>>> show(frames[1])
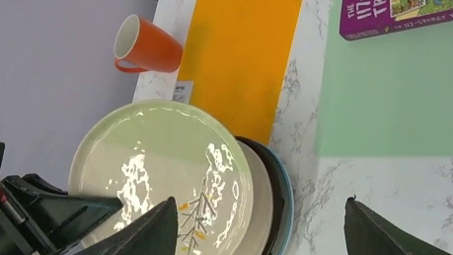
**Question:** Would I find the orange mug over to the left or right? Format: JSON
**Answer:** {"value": "left"}

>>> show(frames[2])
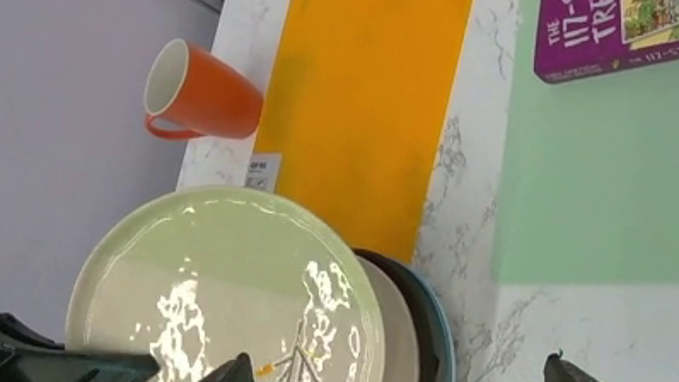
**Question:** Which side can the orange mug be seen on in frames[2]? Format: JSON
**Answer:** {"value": "left"}

